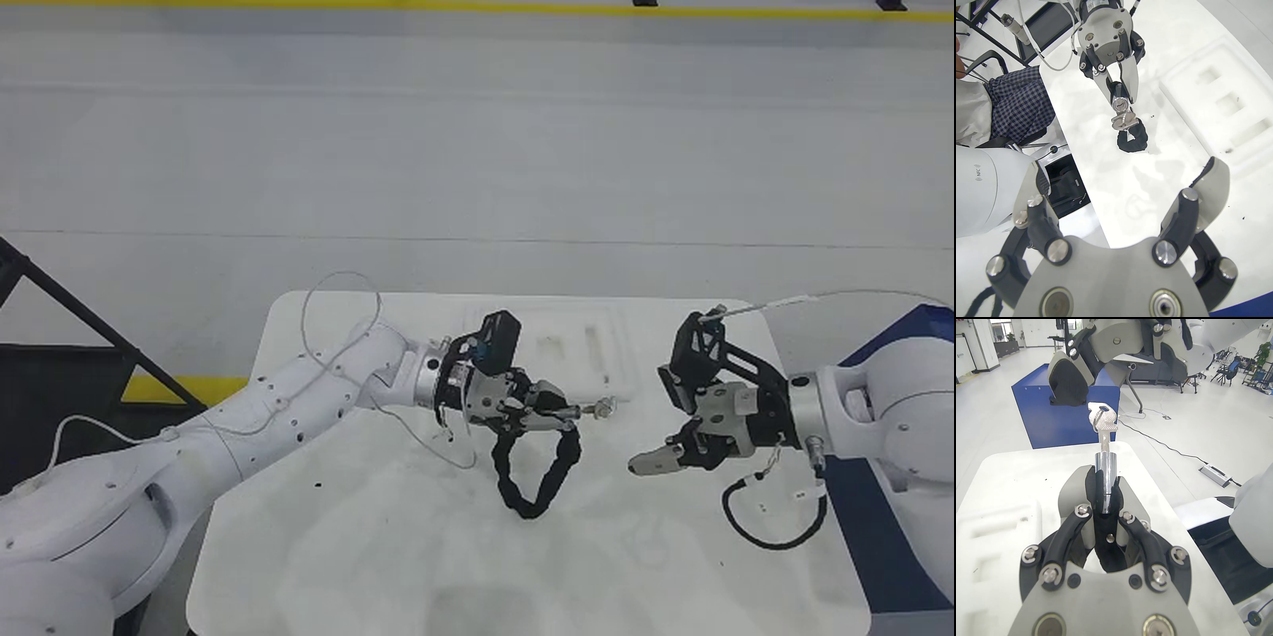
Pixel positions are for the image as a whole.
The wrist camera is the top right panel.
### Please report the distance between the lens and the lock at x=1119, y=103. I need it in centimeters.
17.5 cm.

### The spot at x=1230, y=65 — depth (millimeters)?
332 mm.

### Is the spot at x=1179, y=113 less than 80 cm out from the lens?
Yep.

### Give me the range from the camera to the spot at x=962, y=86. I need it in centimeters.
59.4 cm.

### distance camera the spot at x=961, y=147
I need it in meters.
0.308 m.

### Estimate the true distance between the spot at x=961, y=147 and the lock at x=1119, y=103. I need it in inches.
14.9 in.

